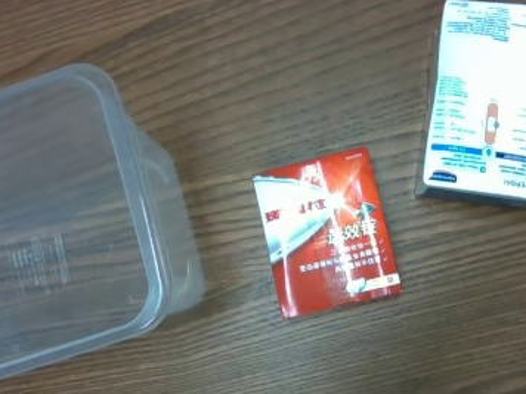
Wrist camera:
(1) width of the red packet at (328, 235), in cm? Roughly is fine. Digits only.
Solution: 7
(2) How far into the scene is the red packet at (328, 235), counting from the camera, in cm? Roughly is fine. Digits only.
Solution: 27
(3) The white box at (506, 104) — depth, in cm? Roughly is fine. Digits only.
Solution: 26
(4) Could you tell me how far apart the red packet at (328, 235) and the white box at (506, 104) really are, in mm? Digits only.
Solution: 121
